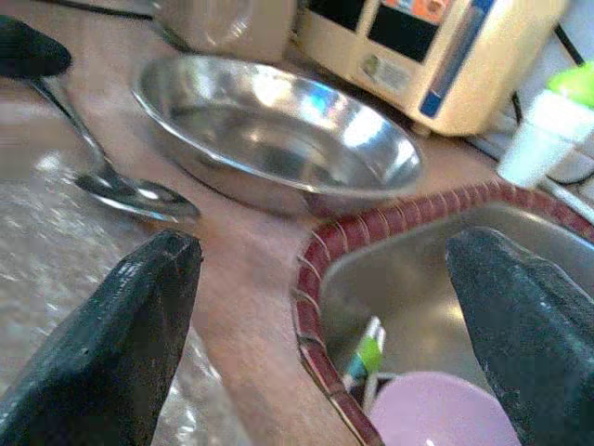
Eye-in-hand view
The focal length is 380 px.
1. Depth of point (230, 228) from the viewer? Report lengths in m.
Its depth is about 0.181 m.
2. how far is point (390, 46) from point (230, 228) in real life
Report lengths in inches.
10.4 in
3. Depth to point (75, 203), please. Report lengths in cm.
It's 16.2 cm away.
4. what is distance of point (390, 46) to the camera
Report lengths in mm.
Close to 348 mm.
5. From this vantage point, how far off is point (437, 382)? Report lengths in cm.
Roughly 26.2 cm.
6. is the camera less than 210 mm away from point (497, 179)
nope
